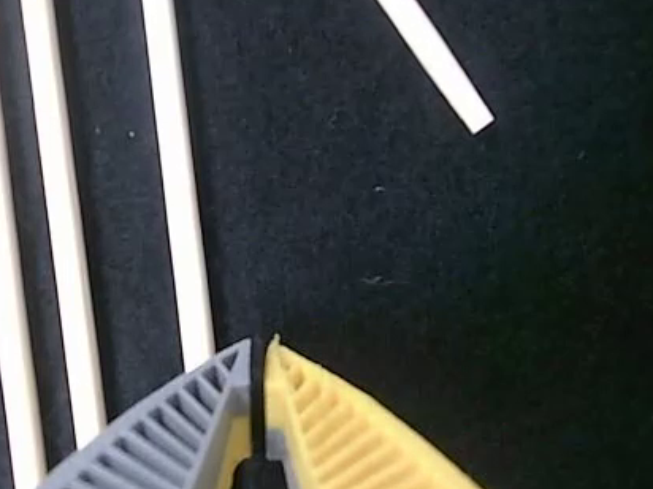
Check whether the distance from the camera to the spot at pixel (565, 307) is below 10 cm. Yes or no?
No.
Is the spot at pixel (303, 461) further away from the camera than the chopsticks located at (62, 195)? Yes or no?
No.
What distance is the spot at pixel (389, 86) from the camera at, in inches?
5.6 in.
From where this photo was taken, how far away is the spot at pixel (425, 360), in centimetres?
14.0 cm.
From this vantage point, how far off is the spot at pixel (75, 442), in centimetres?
14.3 cm.
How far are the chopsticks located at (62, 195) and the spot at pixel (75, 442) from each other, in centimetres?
5.0 cm.
